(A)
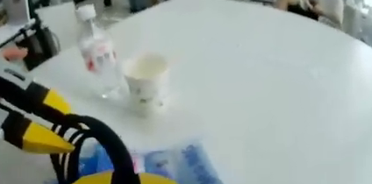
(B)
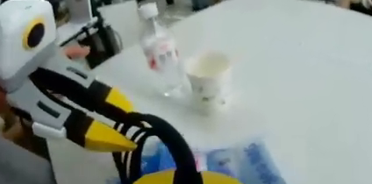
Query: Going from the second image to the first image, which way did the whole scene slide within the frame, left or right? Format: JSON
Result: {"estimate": "left"}
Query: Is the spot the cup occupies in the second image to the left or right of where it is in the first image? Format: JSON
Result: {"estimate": "right"}
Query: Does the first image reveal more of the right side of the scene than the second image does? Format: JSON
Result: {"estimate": "yes"}
